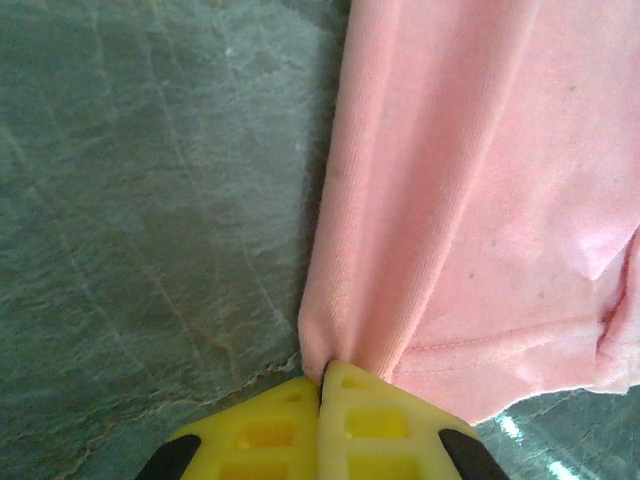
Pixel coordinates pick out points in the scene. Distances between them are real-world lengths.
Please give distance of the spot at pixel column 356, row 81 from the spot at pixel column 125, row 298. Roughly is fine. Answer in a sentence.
Measured point to point, the spot at pixel column 356, row 81 and the spot at pixel column 125, row 298 are 6 cm apart.
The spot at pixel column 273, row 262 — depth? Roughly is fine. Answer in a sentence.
Looking through the camera, the spot at pixel column 273, row 262 is about 8 cm away.
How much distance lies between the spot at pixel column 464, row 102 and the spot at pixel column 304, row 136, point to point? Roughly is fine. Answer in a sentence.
As the crow flies, the spot at pixel column 464, row 102 to the spot at pixel column 304, row 136 is 3 cm.
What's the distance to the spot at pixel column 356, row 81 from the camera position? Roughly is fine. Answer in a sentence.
The estimated depth of the spot at pixel column 356, row 81 from the camera is 7 cm.
